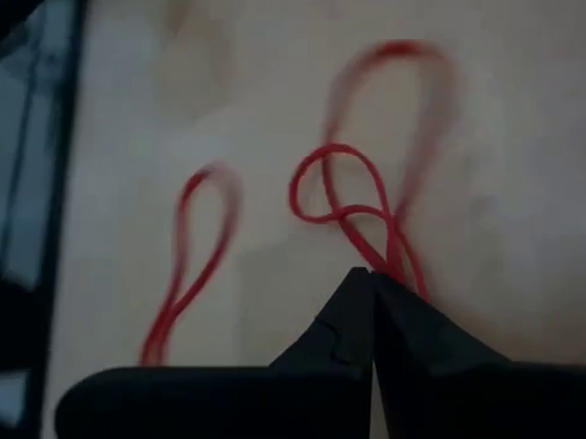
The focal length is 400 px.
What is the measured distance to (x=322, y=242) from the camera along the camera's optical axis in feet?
0.335

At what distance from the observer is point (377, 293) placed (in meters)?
0.086

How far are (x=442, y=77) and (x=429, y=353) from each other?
0.216 feet

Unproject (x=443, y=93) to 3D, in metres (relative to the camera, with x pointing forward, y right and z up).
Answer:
(0.092, 0.036, 0.030)

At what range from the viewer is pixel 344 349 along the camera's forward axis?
0.207 feet

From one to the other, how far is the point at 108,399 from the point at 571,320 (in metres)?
0.076

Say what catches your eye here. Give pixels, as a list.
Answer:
- red rubber band (346, 194)

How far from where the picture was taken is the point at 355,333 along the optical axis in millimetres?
69

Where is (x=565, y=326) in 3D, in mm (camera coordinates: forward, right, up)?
(70, 52, -20)

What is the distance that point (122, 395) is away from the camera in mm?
37

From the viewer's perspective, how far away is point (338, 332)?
0.069m

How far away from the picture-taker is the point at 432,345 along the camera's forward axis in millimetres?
63

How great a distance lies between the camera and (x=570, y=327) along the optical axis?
70 millimetres
